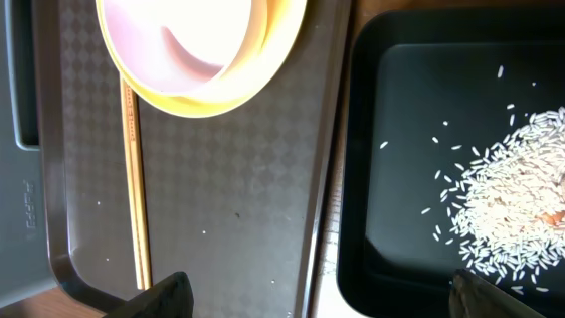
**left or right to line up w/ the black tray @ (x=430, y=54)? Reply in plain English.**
Right.

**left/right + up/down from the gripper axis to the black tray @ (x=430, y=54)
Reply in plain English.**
Go 7.4 centimetres to the right and 5.7 centimetres up.

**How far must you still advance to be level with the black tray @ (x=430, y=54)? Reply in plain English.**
Close to 15.2 centimetres.

